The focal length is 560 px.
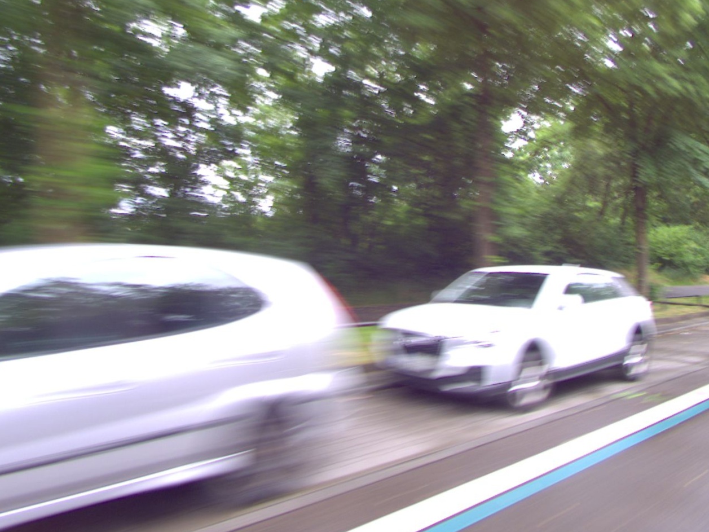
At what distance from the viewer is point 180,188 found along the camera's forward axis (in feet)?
47.0

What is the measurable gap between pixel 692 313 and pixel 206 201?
44.6ft

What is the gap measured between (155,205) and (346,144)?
5.00 metres

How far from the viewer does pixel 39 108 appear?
587 centimetres

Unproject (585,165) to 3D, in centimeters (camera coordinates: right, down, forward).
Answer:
(953, -403, 2353)

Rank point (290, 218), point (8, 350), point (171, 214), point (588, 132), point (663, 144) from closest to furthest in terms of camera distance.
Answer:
point (8, 350) → point (171, 214) → point (663, 144) → point (290, 218) → point (588, 132)

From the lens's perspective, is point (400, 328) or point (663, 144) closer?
point (400, 328)

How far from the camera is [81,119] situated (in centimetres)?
584

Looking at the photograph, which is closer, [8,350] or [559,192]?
[8,350]

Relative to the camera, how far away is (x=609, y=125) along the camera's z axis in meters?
16.2

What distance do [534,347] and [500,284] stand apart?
5.94ft

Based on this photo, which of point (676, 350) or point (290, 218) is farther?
point (290, 218)

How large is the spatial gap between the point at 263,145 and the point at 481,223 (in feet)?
38.4

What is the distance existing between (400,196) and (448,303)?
1781 cm

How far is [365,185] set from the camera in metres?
17.2

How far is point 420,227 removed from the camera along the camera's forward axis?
24.7 meters

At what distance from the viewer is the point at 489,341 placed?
5743 millimetres

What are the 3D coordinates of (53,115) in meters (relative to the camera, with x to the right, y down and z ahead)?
(-3.24, -1.55, 5.89)

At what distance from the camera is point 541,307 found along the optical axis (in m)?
6.30

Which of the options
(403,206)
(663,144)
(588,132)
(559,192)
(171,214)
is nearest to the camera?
(171,214)

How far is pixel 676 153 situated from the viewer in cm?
1537

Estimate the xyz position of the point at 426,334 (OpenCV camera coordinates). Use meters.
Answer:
(0.77, 0.70, 6.03)

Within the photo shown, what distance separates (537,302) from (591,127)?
40.8ft
